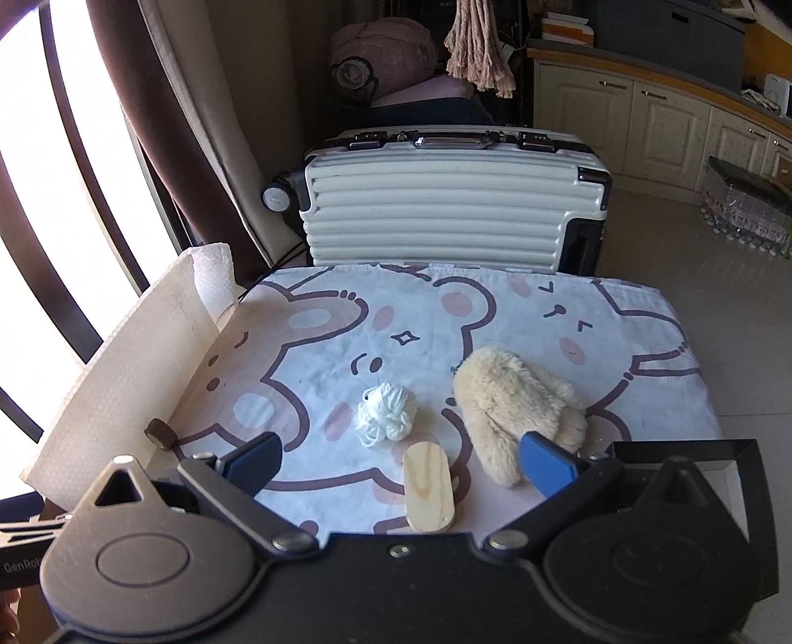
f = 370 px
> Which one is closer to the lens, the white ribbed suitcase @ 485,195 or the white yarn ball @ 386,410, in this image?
the white yarn ball
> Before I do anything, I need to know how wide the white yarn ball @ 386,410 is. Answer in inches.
2.7 in
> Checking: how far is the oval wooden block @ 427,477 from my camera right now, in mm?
336 mm
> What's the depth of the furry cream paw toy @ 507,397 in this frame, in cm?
33.5 cm
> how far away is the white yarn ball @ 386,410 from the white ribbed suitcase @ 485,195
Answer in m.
0.337 m
